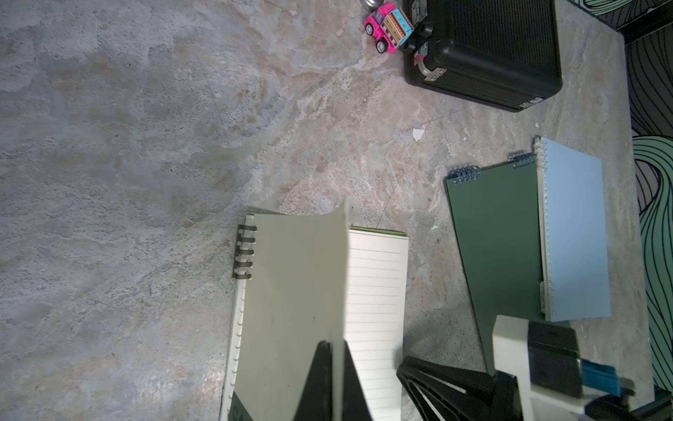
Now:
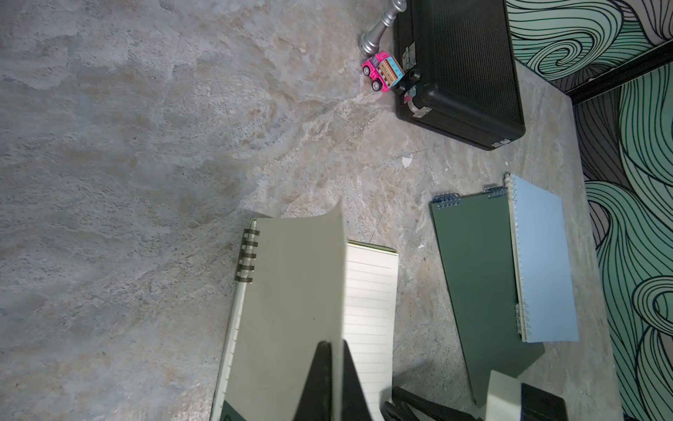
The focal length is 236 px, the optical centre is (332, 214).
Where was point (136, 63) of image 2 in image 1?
[108, 49]
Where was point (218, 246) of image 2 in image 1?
[214, 243]
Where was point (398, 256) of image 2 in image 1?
[408, 239]
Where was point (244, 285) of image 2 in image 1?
[243, 282]
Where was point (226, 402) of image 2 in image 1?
[235, 394]
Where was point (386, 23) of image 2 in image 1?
out of view
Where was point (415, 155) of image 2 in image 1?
[428, 125]
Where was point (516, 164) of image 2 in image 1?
[549, 124]
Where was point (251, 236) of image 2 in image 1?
[247, 232]
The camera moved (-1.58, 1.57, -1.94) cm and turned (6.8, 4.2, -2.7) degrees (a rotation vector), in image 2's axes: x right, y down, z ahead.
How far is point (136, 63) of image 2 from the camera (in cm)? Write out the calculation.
Same point in image 1: (108, 49)
Lens distortion: small, but non-square pixels can throw off triangulation
Estimated depth ~ 21.4 cm
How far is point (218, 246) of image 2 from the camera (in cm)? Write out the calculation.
Same point in image 1: (214, 243)
Lens distortion: small
Corrected for the turn = (214, 243) rotated by (-6.8, -4.2, 2.7) degrees = (187, 267)
Disparity in x = 187 - 218 = -31 px
Pixels from centre = 187 - 332 = -145 px
Depth = (focal length * move right - pixels from centre * move ahead) / disparity = (236 * (-1.58) - (-145) * (-1.94)) / (-31) = (-372.88 - 281.3) / (-31) = -654.18 / (-31) = 21.1 cm
